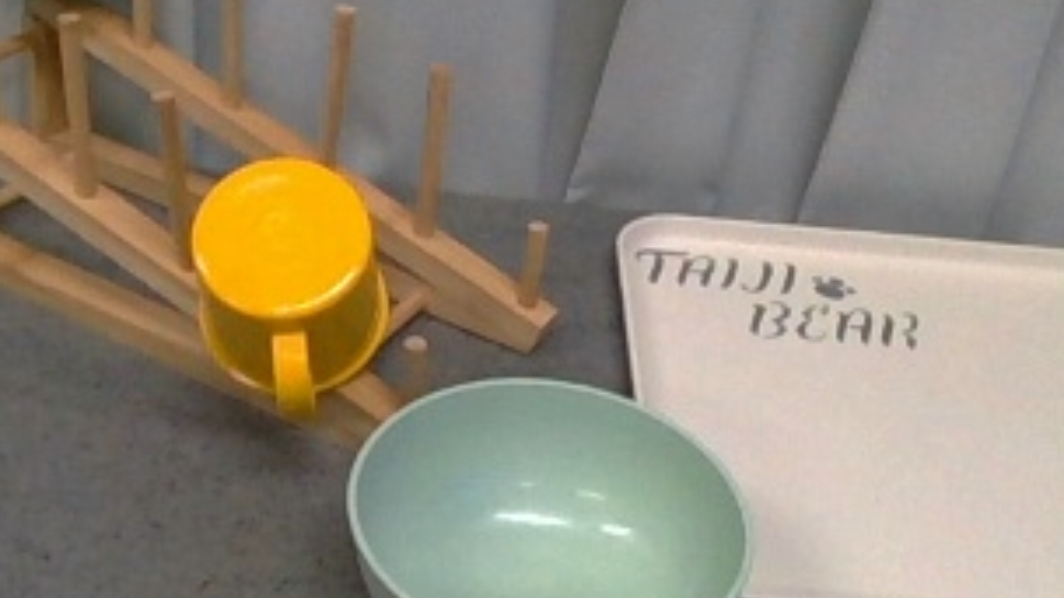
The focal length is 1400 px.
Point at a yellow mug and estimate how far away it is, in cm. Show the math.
Position in the image: (295, 305)
Edges: (277, 158), (304, 415)
Size in the image = sqrt((304 - 277)^2 + (415 - 158)^2) = 258 px
Physical size: about 9.7 cm
Distance = focal length * physical size / size in the image = 1400 * 9.7 / 258 = 52.6 cm
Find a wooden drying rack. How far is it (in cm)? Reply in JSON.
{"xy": [78, 183], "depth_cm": 60.6}
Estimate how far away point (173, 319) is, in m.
0.625
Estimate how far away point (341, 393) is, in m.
0.566
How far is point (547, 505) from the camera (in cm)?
52.8
